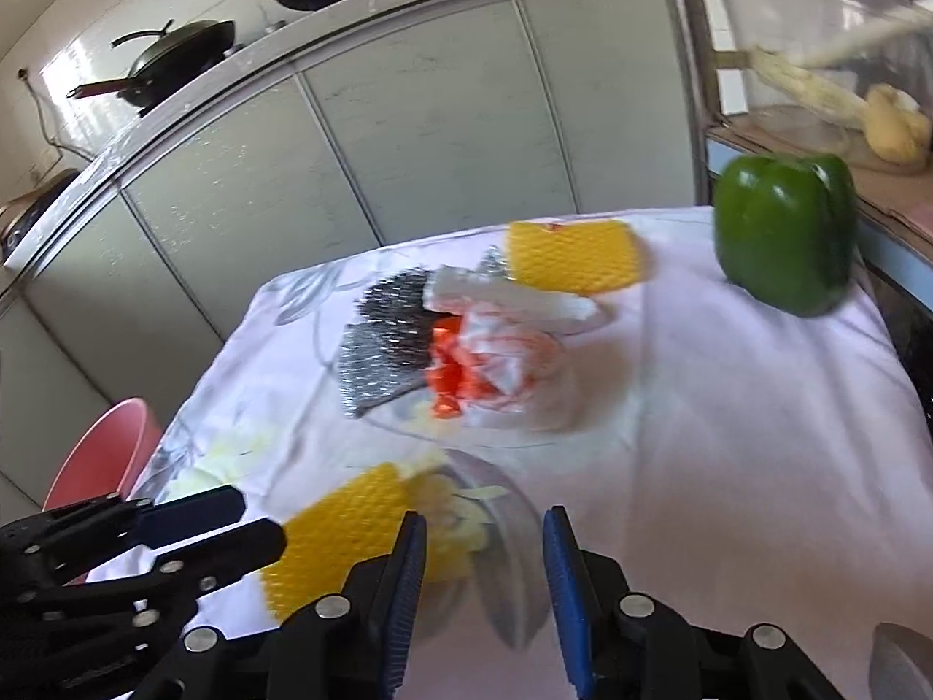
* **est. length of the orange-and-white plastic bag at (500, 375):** 6.7cm
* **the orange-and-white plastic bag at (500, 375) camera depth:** 19.1cm
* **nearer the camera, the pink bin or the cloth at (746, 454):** the cloth
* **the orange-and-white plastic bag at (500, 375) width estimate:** 4.7cm
